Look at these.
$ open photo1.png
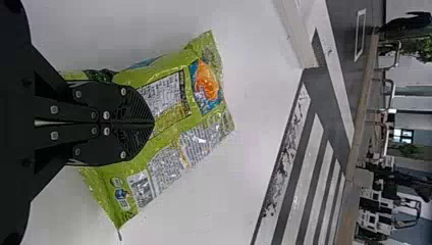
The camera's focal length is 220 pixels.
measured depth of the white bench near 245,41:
42.9 cm.
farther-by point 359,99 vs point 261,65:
560.9 cm.
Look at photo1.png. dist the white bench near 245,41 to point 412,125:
1540.9 cm.
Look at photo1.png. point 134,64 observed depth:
24.3 cm.
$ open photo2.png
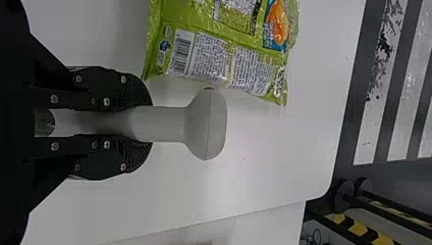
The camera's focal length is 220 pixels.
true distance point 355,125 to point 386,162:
94.8 cm.
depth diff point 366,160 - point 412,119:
-45.1 cm.
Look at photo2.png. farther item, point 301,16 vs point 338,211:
Point 338,211.
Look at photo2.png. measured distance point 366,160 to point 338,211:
61.9 cm.
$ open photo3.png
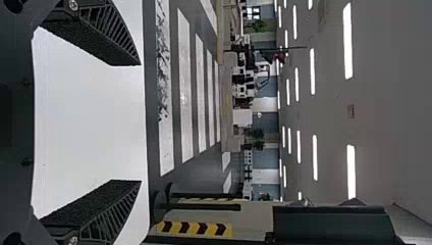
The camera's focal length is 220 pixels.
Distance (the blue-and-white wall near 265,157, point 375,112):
1125.7 cm.
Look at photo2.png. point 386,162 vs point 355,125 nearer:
Point 355,125.
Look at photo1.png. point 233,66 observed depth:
40.6 cm.
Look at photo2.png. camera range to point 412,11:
221.5 cm.
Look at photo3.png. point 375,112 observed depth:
300.1 cm.
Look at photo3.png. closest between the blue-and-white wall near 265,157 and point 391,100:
Point 391,100.
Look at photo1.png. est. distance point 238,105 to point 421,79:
1226.8 cm.
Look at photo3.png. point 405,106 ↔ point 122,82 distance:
293.0 cm.
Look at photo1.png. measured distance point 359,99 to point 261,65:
678.1 cm.
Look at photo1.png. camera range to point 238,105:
42.9 cm.
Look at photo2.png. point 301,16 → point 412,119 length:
319.7 cm.
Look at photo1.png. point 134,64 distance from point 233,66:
20.5 cm.
